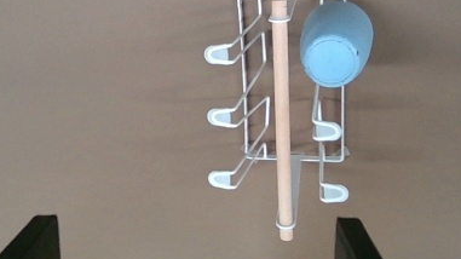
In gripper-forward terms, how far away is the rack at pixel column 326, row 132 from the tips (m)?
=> About 0.299 m.
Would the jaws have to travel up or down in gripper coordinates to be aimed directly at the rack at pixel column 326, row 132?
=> Down.
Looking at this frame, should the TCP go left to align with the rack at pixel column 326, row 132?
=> No.
